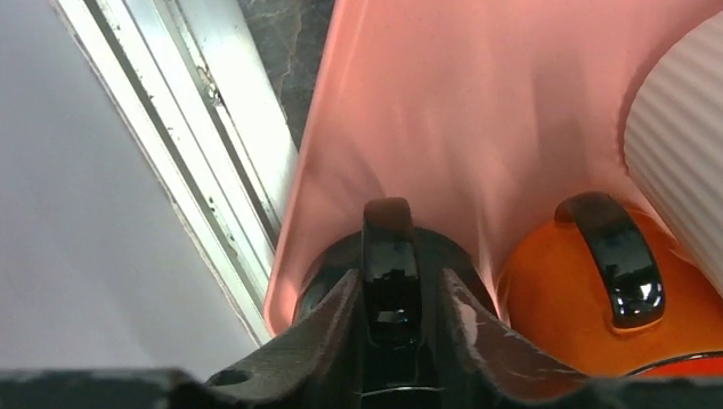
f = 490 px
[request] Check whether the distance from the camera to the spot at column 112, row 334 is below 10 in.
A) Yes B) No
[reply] A
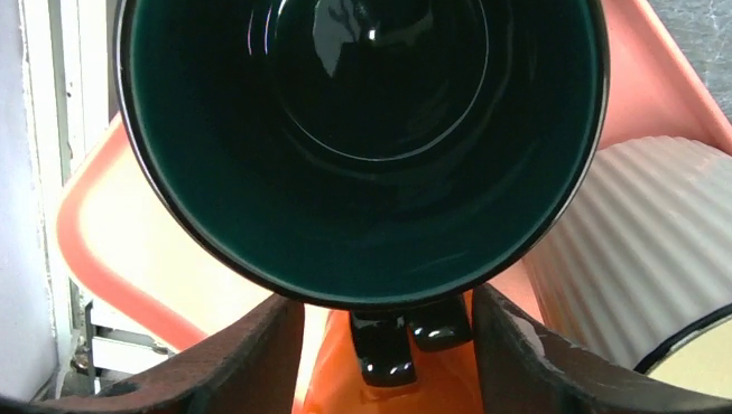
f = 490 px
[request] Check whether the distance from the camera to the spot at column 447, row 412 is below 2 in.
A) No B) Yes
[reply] A
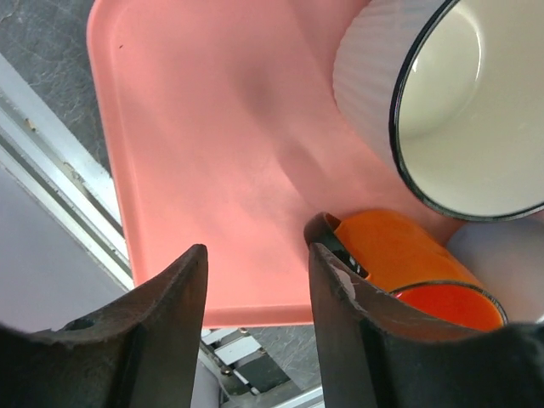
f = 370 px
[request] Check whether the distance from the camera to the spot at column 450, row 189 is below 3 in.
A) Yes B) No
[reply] B
